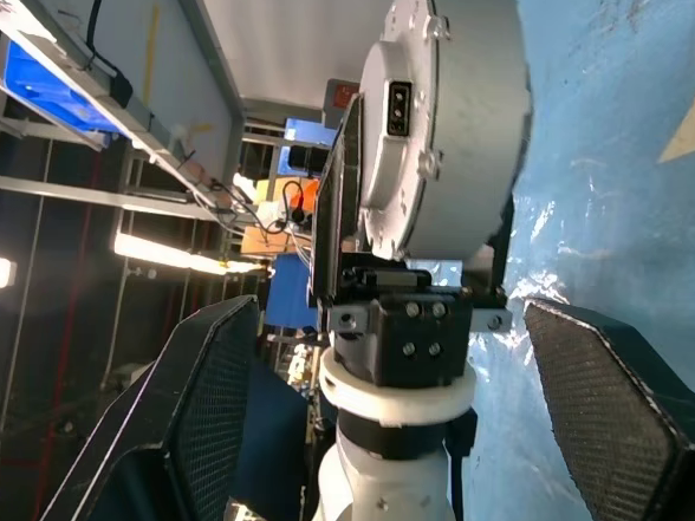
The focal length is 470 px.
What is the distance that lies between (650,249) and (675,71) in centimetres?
7.1

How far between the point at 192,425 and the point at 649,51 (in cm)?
23.3

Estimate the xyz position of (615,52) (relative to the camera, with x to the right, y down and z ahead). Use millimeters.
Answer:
(129, -100, 228)

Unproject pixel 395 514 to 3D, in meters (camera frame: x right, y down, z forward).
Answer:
(0.019, 0.103, 0.187)

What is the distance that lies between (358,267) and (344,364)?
0.04 metres

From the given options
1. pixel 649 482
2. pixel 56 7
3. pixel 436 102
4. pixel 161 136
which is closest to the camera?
pixel 649 482

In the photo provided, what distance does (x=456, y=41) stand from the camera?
9.9 cm

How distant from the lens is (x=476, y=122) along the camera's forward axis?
0.325 feet

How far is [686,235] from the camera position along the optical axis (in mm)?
164

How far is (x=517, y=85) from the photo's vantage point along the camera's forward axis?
0.326 ft

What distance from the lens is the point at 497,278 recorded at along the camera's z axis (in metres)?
0.18

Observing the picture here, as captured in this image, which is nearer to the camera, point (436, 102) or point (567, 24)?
point (436, 102)

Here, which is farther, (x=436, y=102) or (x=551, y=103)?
(x=551, y=103)

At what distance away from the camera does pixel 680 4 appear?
190mm

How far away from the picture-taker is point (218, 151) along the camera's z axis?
97.6 cm

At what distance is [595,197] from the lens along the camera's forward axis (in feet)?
0.72

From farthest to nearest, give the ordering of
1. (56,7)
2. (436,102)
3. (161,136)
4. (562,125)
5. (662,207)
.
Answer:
(161,136) > (56,7) > (562,125) > (662,207) > (436,102)

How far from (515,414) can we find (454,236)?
0.18 meters

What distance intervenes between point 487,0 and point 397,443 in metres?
0.15

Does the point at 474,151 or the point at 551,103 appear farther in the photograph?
the point at 551,103

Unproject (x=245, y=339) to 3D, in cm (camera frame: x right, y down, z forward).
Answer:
(-2.0, 1.6, 9.3)

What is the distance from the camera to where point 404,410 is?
0.17m

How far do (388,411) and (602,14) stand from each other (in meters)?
0.23
